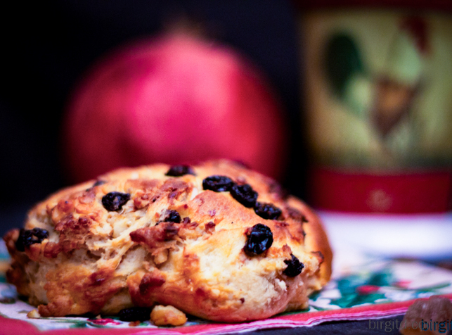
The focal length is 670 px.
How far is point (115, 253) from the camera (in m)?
0.19
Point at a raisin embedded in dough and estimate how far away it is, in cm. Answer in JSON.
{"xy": [30, 238], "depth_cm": 19.2}
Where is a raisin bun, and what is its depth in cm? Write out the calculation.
Position in the image: (170, 245)
Opposite edges: (7, 245), (327, 242)
Apparent size = √((327 − 7)² + (245 − 242)²) = 320 px
True size ≈ 8.9 cm
Distance = focal length × true size / apparent size = 670 × 8.9 / 320 = 18.6 cm
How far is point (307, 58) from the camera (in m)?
0.33
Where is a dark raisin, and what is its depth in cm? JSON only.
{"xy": [135, 314], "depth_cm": 18.1}
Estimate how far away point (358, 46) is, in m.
0.30
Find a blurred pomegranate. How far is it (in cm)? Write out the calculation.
Position in the image: (172, 109)
Opposite edges: (67, 113), (278, 107)
Apparent size = √((278 − 67)² + (113 − 107)²) = 211 px
True size ≈ 10.1 cm
Distance = focal length × true size / apparent size = 670 × 10.1 / 211 = 32.1 cm
